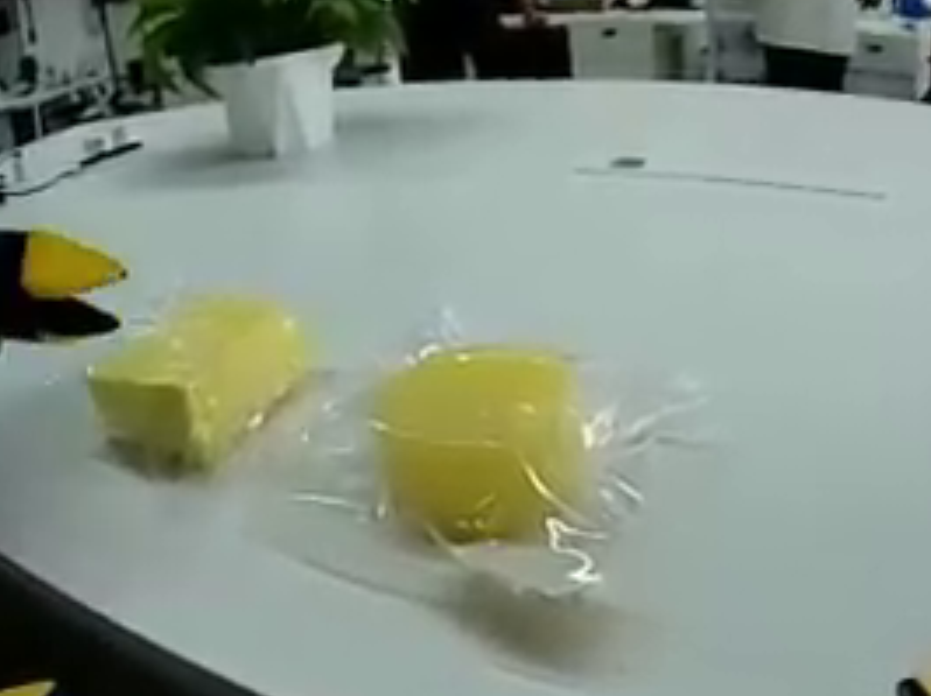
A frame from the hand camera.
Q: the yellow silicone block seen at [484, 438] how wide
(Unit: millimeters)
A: 73
